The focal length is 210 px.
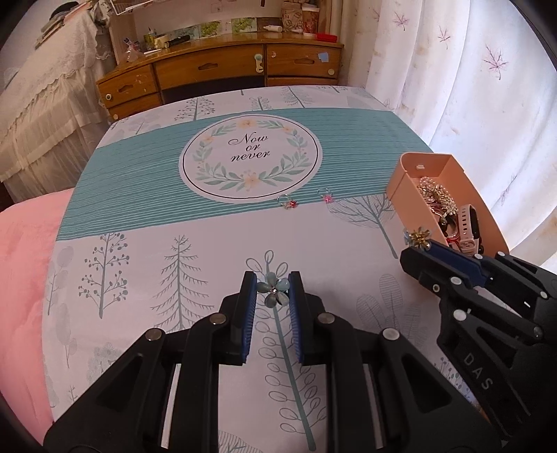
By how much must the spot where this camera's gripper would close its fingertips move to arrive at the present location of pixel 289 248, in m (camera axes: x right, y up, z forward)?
(0.016, 0.008, 0.067)

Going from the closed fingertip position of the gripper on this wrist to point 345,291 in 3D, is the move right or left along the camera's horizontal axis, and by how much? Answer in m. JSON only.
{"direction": "right", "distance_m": 0.064}

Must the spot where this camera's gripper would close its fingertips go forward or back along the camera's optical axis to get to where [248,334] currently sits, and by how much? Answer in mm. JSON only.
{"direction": "back", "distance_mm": 52}

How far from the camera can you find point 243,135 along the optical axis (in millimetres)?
306

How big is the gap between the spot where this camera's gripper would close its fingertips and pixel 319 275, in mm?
68

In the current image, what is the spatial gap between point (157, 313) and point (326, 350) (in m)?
0.159

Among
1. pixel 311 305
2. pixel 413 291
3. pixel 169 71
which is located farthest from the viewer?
pixel 169 71

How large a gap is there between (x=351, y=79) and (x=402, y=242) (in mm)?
791

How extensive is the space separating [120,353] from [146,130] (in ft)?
1.234

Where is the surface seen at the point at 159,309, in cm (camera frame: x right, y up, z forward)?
(-10.2, -8.2, 16.1)

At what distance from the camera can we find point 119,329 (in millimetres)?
145

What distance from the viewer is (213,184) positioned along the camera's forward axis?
0.809 feet

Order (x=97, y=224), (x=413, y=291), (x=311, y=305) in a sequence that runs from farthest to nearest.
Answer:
1. (x=97, y=224)
2. (x=413, y=291)
3. (x=311, y=305)

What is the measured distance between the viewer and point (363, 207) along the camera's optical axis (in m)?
0.225

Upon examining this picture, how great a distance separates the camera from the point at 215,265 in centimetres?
18.8

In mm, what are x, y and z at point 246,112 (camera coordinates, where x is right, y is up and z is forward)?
(-46, 191, 350)

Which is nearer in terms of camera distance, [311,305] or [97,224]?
[311,305]

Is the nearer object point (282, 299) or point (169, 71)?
point (282, 299)

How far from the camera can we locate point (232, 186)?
0.800 feet

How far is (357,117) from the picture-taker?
1.142 feet

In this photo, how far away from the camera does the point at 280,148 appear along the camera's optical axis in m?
0.284

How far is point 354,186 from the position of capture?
0.244 m

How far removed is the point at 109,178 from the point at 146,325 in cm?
24.5

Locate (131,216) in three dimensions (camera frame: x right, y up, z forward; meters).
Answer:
(-0.173, 0.003, 0.221)

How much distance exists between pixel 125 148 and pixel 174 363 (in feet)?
1.260

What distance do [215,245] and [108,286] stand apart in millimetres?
131

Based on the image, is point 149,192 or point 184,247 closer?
point 184,247
